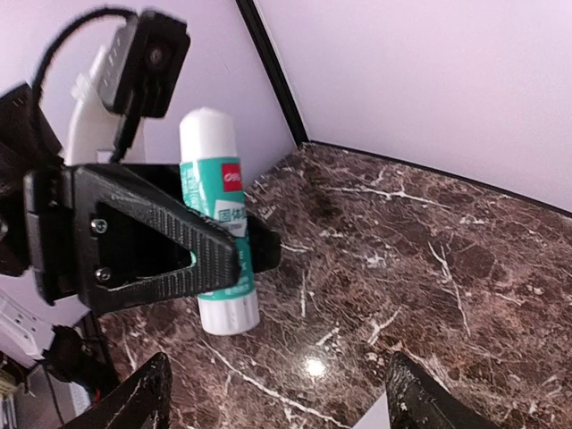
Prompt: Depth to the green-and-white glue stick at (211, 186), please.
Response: about 104mm

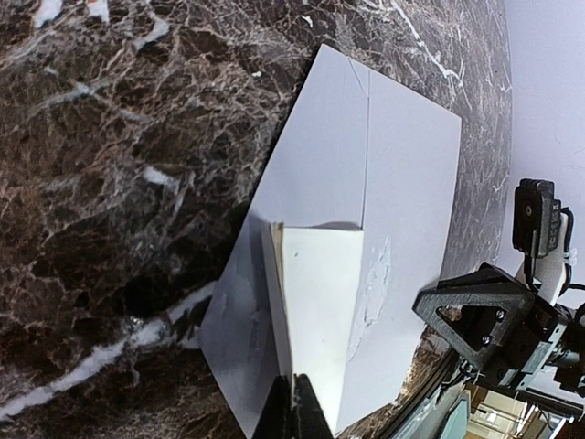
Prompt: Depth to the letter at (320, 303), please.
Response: about 130mm

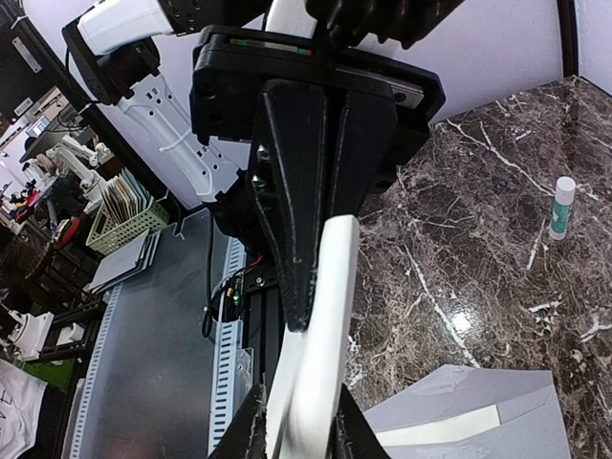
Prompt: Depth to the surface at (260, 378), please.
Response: about 403mm

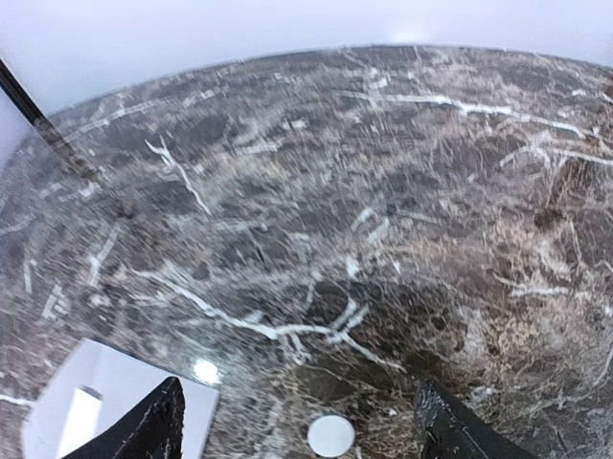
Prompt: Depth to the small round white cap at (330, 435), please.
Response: about 163mm

